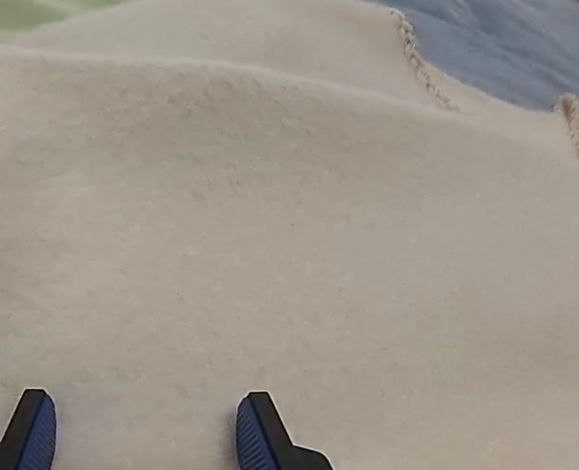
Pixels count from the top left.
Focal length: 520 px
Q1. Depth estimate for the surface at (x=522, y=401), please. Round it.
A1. Approximately 0.15 metres

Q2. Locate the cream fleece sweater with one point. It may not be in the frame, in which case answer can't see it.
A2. (x=308, y=247)

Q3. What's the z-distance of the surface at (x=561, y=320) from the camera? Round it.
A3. Approximately 0.18 metres

